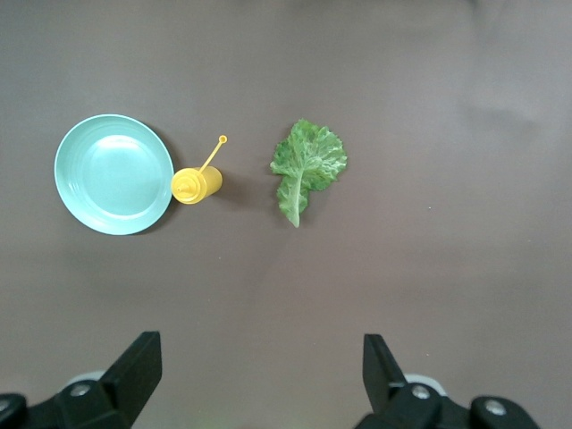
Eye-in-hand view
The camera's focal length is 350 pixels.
1. Checking: how far is the point at <153, 343> from the point at <299, 288>? (Unit: metres)
0.499
2. Camera-to-point at <152, 324> range? (Unit: metres)
0.639
3. Straight-line distance, the point at <210, 95> to the point at <120, 198>? (Unit: metres)
0.236
4. i need the depth for the point at <153, 343>
(Unit: metres)
0.142
5. What is the depth value of the point at <210, 95>? (Unit: metres)
0.574
